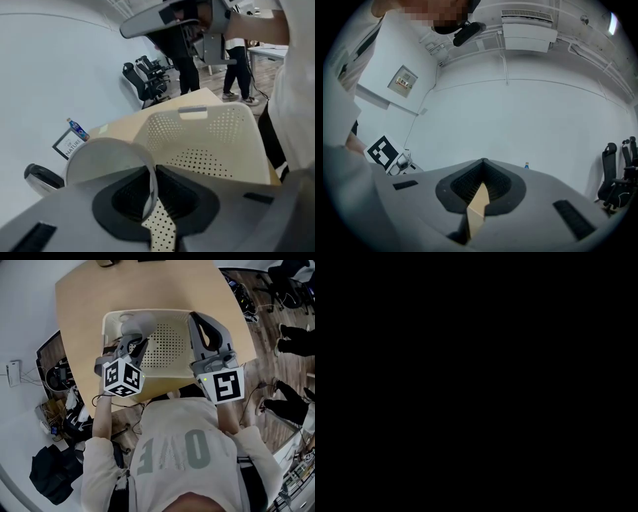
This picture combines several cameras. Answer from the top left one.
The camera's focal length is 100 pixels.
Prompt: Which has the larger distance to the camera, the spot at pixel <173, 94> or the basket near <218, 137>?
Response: The spot at pixel <173, 94>

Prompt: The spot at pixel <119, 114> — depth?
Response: Around 138.6 cm

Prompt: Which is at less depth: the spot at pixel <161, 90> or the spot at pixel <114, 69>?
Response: The spot at pixel <114, 69>

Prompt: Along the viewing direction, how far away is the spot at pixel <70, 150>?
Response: Around 43.4 cm

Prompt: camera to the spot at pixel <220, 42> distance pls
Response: Around 11.5 cm

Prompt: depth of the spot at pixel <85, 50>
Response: Around 91.7 cm

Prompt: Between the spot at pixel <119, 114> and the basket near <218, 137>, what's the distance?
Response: Around 134.8 cm

